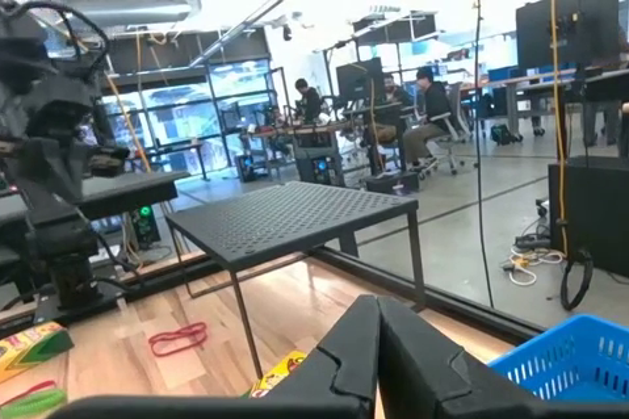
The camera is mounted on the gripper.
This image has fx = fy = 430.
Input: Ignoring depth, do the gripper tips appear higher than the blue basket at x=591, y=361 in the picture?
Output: Yes.
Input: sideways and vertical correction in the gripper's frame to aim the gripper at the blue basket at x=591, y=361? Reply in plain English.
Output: The sideways and vertical offset from the gripper's axis to the blue basket at x=591, y=361 is 19.0 cm right and 15.5 cm down.
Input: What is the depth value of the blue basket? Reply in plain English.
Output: From the lens, the blue basket is about 33.9 cm away.
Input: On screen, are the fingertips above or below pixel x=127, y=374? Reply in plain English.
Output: The fingertips appear above pixel x=127, y=374 in the photo.
